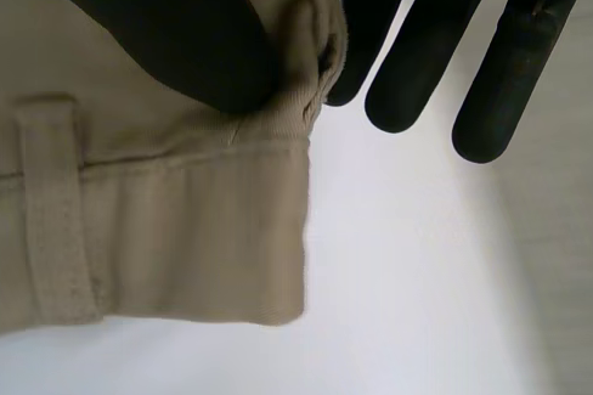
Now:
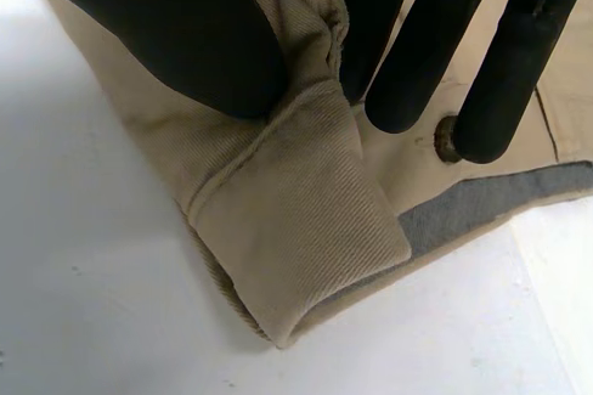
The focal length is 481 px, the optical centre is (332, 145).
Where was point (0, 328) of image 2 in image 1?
out of view
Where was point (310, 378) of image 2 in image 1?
out of view
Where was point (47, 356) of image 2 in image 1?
out of view
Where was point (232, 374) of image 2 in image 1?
out of view
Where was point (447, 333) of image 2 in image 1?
out of view
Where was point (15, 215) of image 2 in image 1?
out of view
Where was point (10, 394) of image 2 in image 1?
out of view
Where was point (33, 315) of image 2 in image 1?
out of view
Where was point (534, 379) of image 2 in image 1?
out of view
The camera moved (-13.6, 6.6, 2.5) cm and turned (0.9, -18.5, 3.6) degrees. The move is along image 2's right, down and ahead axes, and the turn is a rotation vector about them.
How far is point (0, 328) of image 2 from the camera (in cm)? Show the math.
Same point in image 1: out of view, so can't triangulate
Depth by eye: about 10.6 cm
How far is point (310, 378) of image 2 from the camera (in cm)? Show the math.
Same point in image 1: out of view, so can't triangulate
Depth by eye: about 13.9 cm
